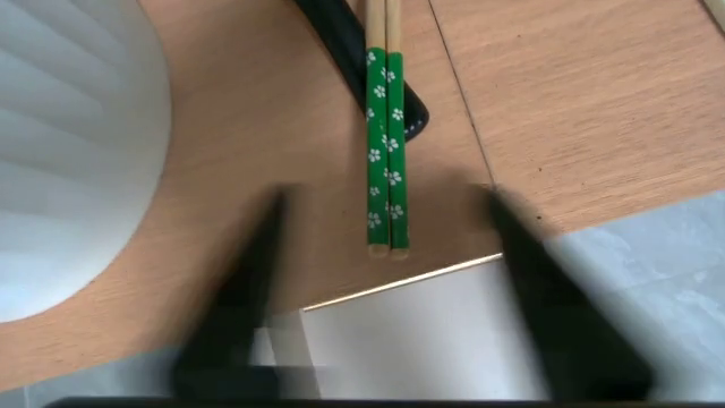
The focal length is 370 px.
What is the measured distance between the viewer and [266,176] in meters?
0.17

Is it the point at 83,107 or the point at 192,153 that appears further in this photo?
the point at 192,153

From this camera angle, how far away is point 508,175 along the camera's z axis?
0.15 meters

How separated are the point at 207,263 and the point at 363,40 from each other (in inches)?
4.63

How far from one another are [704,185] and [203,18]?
0.761 feet

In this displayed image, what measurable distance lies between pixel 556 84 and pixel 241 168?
142mm

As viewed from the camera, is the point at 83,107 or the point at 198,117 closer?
the point at 83,107

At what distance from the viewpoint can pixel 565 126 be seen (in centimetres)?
15.5

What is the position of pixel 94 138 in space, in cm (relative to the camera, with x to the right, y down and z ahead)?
(-9.5, -2.4, 13.2)

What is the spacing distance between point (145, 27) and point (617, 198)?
216 millimetres

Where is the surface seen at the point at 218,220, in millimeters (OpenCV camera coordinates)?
(-63, 7, 164)

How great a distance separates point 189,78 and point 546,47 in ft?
0.53

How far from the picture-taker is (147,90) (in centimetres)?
15.8

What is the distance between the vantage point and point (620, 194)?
0.15 metres

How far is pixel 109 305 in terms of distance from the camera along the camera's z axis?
0.16m

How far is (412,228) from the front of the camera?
15.2 centimetres

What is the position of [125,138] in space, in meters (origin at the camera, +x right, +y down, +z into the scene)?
(-0.093, -0.026, 0.146)

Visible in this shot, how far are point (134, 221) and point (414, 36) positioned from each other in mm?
149

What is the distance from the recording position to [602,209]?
151 millimetres

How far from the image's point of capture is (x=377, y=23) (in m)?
0.16
